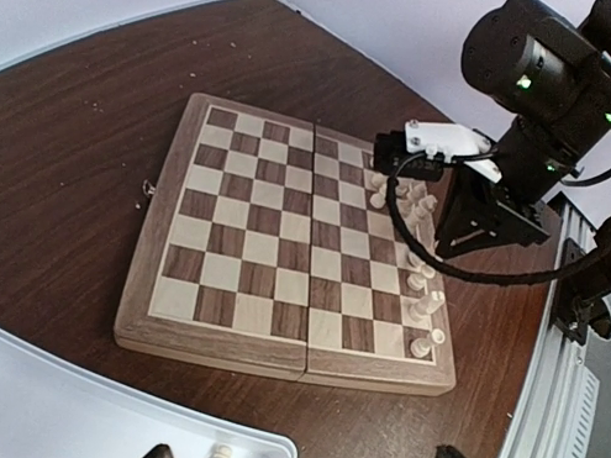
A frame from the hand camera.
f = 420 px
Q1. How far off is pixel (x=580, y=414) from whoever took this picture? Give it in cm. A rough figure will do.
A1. 39

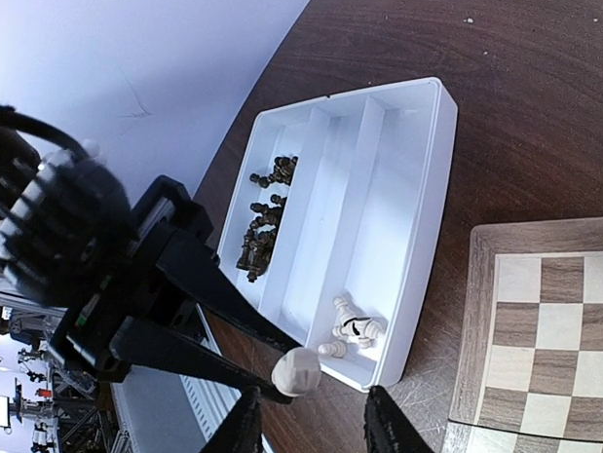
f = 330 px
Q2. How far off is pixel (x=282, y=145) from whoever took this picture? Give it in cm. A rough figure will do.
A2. 45

